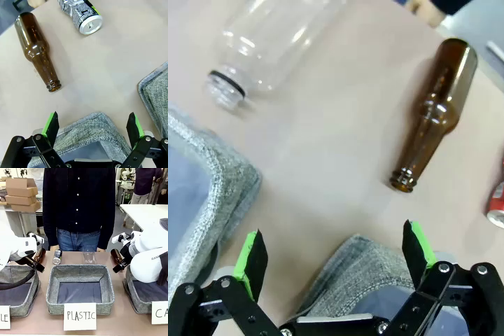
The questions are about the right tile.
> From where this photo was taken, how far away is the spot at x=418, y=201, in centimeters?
26.7 cm
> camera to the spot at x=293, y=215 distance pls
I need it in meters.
0.245 m
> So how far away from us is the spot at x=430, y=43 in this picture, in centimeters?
29.6 cm
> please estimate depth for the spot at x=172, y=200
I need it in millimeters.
220 mm
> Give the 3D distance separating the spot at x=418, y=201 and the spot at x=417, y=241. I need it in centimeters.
15.2 cm
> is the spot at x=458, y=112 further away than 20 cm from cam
yes
